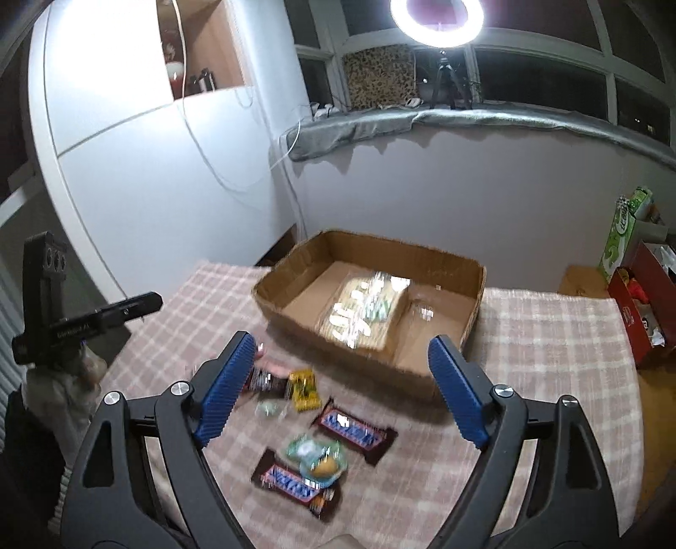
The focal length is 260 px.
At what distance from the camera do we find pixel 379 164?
69.4 centimetres

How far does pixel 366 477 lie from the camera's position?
173 millimetres

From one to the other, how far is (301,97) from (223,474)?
1113 mm

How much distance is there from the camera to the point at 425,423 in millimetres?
206

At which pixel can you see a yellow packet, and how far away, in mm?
[303,391], 256 mm

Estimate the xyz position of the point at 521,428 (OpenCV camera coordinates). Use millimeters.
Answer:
(51, 46, 49)

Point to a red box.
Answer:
[642, 294]

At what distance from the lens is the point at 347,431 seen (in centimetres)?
20.1

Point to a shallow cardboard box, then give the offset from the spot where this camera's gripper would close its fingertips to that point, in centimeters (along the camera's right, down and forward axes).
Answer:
[472, 270], offset (16.2, -3.2, 16.0)

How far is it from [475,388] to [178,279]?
2.018 ft

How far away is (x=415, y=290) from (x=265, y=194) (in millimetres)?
609

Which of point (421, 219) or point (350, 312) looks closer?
point (350, 312)

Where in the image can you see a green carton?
(625, 227)

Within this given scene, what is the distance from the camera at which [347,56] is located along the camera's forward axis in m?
1.040

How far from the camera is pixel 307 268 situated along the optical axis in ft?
1.335

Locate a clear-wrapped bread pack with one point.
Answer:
(363,313)

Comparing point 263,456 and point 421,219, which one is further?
point 421,219

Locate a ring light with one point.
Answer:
[437, 17]

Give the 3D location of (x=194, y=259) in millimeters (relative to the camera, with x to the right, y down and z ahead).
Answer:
(-353, -16, 562)

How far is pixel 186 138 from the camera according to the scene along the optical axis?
1.602ft

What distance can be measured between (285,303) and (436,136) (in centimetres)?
55.4

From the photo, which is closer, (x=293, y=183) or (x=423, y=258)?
(x=423, y=258)

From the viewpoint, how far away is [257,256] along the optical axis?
775 mm
